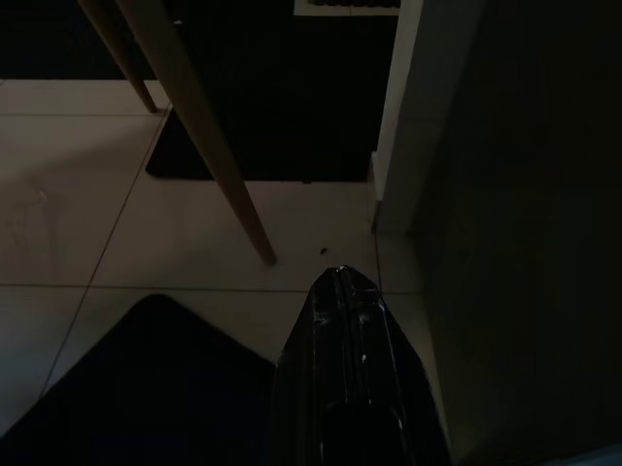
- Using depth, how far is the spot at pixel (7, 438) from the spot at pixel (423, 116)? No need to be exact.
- Approximately 832 mm
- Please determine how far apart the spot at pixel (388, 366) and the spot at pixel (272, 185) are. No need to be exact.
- Approximately 906 mm
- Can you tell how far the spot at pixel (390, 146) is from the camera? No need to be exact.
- Approximately 713 mm
